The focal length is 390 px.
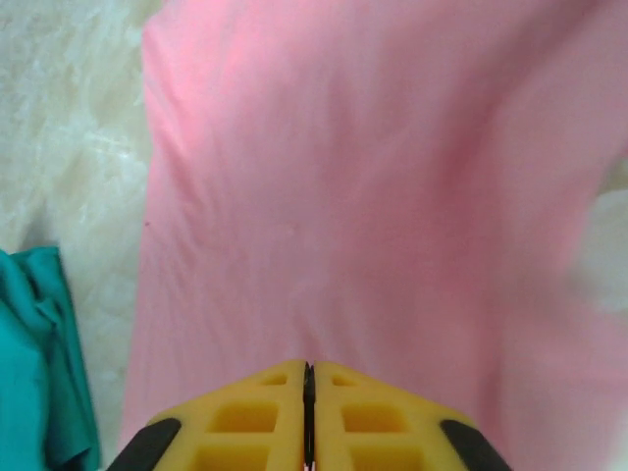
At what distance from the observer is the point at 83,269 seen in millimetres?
289

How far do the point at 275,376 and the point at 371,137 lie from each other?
0.112 m

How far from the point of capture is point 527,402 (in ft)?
0.410

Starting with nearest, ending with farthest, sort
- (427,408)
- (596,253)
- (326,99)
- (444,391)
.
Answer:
(427,408), (596,253), (444,391), (326,99)

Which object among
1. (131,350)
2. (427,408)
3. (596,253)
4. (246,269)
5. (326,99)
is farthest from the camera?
(131,350)

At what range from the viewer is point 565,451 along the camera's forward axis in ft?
0.390

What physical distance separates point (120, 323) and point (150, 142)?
0.122 meters

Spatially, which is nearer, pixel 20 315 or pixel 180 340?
pixel 180 340

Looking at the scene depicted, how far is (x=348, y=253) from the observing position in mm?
165

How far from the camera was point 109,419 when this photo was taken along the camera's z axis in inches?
10.30

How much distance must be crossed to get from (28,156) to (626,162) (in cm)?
43.2

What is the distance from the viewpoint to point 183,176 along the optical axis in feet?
0.752

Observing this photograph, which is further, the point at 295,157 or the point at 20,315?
the point at 20,315

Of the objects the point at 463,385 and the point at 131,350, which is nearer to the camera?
the point at 463,385

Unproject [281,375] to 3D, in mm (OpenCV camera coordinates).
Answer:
(-6, 29, 83)

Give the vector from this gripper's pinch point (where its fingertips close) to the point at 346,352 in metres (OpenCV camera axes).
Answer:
(0.016, 0.014, 0.068)

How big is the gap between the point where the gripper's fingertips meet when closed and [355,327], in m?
0.070

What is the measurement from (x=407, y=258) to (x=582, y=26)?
0.310ft

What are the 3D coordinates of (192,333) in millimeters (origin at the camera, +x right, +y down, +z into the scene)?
(-65, 53, 218)

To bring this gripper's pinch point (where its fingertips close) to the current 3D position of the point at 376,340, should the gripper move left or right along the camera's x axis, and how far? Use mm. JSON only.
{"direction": "right", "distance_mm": 27}

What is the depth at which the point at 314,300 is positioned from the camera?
17.3 centimetres

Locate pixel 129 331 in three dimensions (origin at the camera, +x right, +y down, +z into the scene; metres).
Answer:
(-0.118, 0.061, 0.253)

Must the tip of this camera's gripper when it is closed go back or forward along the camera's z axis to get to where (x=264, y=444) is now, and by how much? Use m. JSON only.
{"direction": "back", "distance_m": 0.035}

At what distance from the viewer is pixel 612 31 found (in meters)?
0.118

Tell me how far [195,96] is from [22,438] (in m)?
0.250

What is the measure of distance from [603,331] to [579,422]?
2.9 centimetres

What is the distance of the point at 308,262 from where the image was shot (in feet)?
0.579
